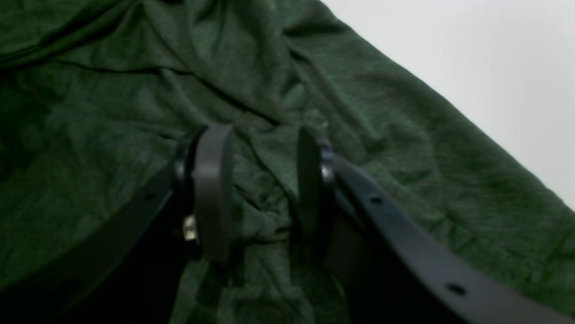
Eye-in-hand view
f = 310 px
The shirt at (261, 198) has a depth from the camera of 171 mm.
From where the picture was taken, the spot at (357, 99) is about 200 mm away.
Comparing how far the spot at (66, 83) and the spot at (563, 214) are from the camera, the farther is the spot at (66, 83).
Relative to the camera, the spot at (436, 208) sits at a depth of 180 mm.
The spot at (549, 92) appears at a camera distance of 195 mm.
